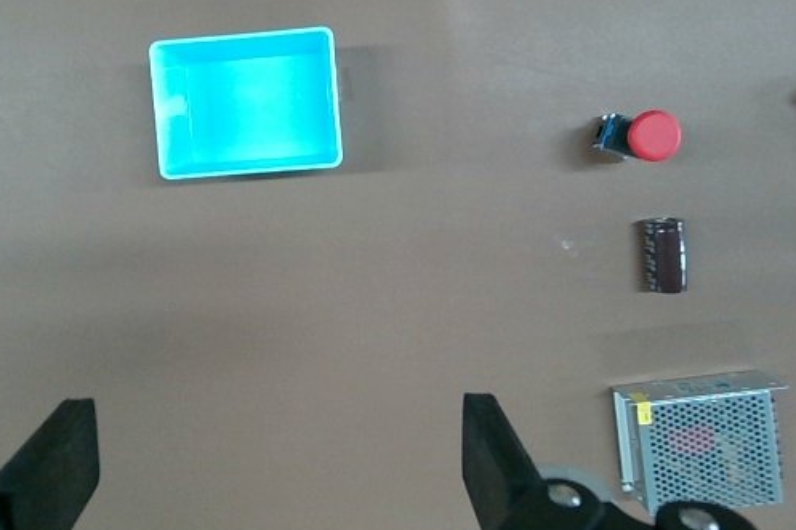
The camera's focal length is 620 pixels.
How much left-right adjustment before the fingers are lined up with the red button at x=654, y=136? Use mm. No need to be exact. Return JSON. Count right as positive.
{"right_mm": 257}
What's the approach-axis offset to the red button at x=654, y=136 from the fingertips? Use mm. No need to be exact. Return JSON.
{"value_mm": 302}
